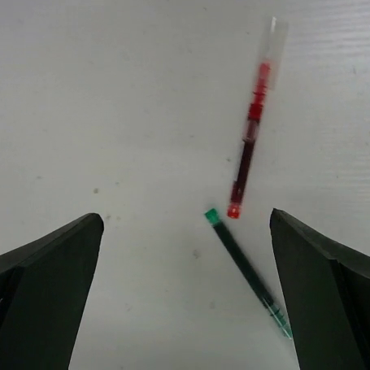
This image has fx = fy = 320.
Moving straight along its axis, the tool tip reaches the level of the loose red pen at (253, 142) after 90mm.
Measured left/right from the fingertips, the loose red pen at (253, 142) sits 47mm right.
